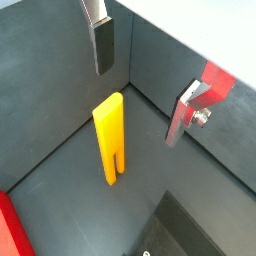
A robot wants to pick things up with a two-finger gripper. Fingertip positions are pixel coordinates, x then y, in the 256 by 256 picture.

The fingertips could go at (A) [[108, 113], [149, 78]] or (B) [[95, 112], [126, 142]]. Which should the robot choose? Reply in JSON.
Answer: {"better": "B", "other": "finger_hits_object"}

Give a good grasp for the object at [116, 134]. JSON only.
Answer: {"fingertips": [[91, 156], [128, 101]]}

